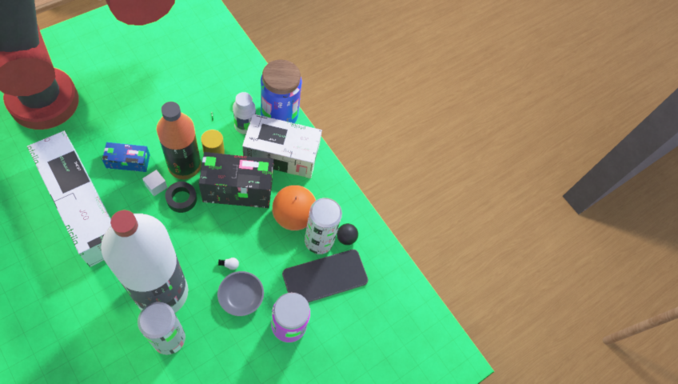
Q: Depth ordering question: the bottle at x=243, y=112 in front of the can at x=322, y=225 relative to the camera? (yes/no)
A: No.
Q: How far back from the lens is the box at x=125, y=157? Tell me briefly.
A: Somewhere near 1069 millimeters.
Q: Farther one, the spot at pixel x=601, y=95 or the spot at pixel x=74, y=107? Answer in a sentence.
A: It's the spot at pixel x=601, y=95.
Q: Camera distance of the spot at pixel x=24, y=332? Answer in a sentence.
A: I'd estimate 953 millimeters.
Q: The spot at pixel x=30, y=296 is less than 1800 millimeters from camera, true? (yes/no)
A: Yes.
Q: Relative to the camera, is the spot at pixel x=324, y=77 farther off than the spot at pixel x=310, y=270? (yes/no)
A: Yes.
